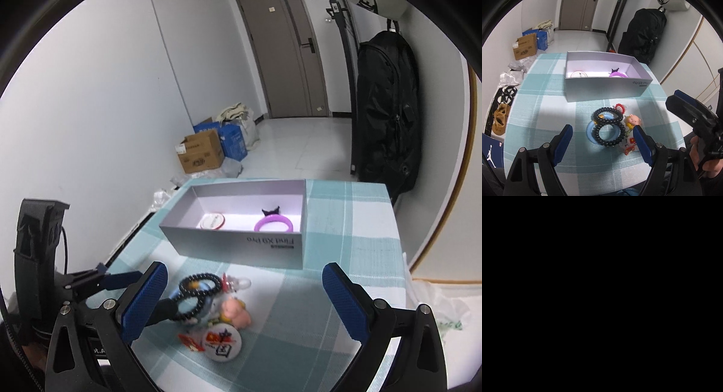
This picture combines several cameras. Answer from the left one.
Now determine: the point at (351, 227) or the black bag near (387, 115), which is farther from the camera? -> Probably the black bag near (387, 115).
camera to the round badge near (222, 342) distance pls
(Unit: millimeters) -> 146 mm, roughly.
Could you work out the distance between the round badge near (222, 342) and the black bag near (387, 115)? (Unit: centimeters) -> They're about 47 cm apart.
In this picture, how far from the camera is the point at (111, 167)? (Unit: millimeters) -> Approximately 808 mm.
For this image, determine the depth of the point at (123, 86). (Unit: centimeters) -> Looks like 72 cm.
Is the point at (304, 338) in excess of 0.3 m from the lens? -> no
